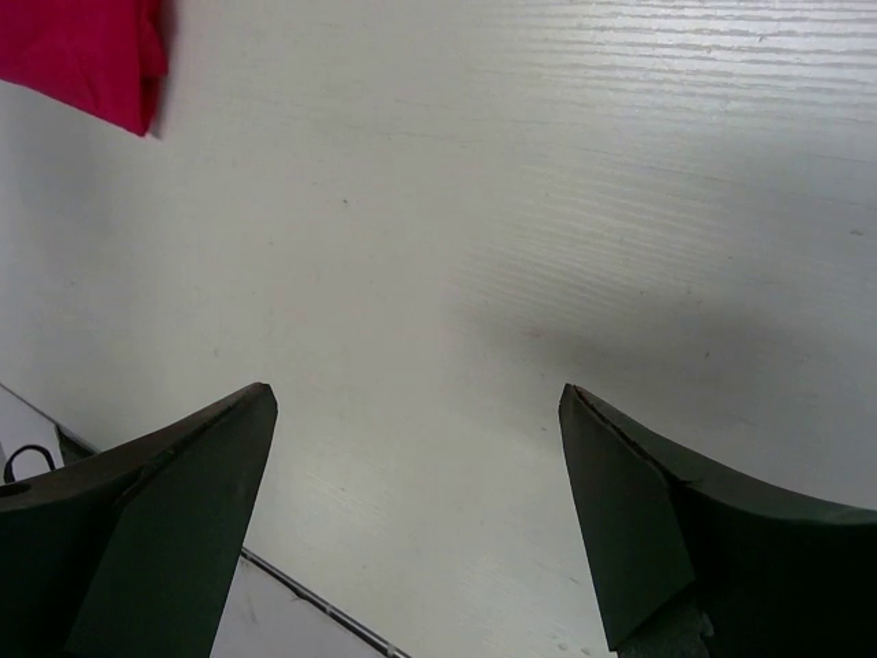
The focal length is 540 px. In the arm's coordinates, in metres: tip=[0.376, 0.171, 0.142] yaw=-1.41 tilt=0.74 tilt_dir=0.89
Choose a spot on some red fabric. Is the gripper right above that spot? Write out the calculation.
Red fabric: at (92, 54)
Where the gripper would land: (568, 292)
Gap right in the picture ≈ -0.298 m
Gap up in the picture ≈ 0.114 m
Picture right, in the arm's axes = (cos(yaw), sin(yaw)) = (cos(-1.41), sin(-1.41)) = (0.160, -0.987)
Picture up, in the arm's axes = (-sin(yaw), cos(yaw)) = (0.987, 0.160)
Move = gap right * picture right + gap up * picture up = -0.298 * (0.160, -0.987) + 0.114 * (0.987, 0.160) = (0.065, 0.312) m
New position = tip + move = (0.376, 0.171) + (0.065, 0.312) = (0.441, 0.483) m
Distance to move = sqrt(0.065^2 + 0.312^2) = 0.319 m
Lined up (within 0.02 m)? 0.319 >= 0.02, so no
